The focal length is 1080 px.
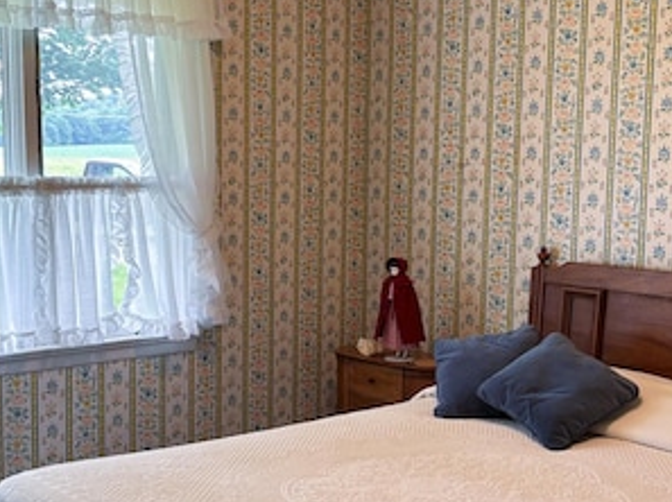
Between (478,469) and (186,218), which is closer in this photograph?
(478,469)

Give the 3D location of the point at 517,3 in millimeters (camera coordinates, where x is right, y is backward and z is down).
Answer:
(668, -4185, -919)

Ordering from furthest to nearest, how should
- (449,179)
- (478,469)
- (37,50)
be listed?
(449,179) → (37,50) → (478,469)

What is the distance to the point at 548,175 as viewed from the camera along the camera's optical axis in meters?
4.10

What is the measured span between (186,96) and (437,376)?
1399 mm

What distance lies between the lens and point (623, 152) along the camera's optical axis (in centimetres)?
388

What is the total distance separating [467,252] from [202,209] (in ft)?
3.55

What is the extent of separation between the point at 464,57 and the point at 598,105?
2.11 ft

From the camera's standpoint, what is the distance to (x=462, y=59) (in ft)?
14.4

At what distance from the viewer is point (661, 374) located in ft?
12.1

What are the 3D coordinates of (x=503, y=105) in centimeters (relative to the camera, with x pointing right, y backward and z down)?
(63, -425, -55)

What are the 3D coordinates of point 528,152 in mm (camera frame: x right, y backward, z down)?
(716, -4168, -364)

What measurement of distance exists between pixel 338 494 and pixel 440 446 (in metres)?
0.56

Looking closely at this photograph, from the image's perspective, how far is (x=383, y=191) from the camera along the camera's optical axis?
15.5ft

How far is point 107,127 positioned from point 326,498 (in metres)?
1.86

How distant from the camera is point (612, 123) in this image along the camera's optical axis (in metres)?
3.91

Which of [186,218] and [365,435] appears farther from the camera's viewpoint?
[186,218]

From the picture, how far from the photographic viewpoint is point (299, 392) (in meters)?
4.63

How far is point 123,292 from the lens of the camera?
13.1 ft

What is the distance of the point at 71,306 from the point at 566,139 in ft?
6.20

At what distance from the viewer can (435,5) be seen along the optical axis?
4.47 m

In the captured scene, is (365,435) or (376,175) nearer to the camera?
(365,435)

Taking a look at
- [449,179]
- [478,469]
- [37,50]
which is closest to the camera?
[478,469]
